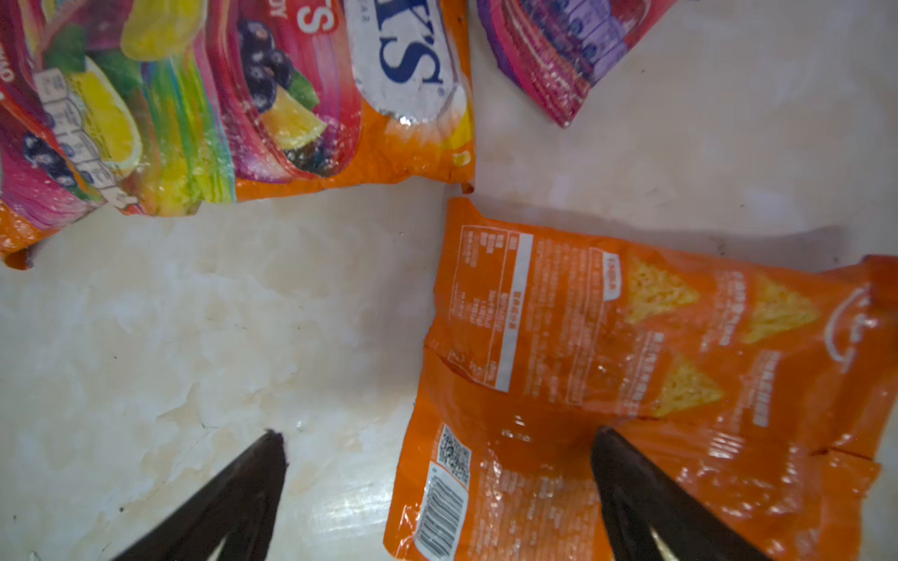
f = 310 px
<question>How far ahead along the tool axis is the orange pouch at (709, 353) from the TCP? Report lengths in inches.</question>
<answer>0.6 in</answer>
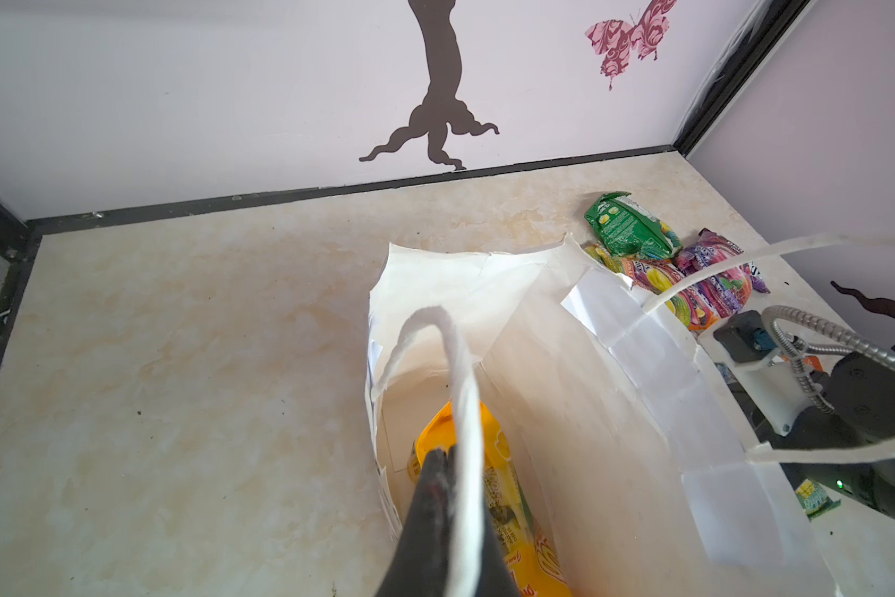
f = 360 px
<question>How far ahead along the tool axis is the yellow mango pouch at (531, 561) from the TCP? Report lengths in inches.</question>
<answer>3.6 in</answer>
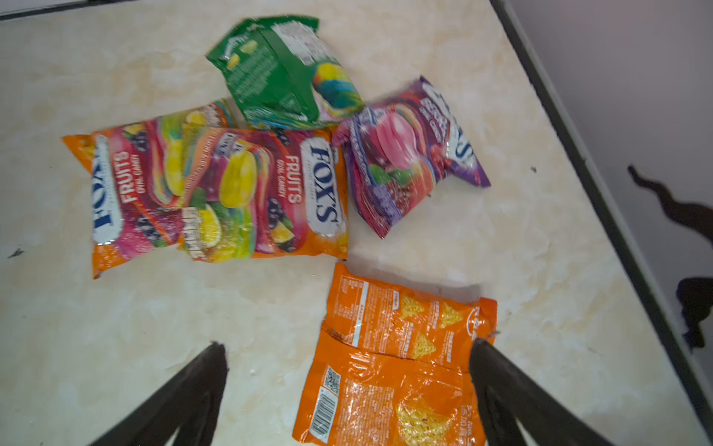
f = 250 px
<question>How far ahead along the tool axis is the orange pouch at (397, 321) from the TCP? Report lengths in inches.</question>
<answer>3.4 in</answer>
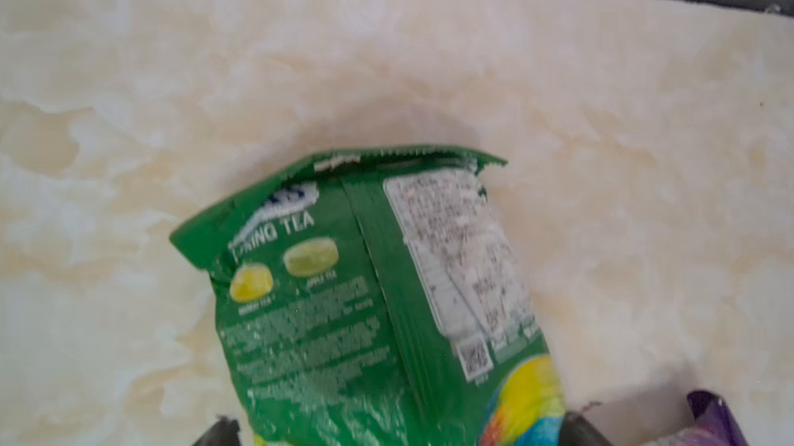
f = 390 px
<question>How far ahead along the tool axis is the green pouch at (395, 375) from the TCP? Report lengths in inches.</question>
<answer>1.2 in</answer>
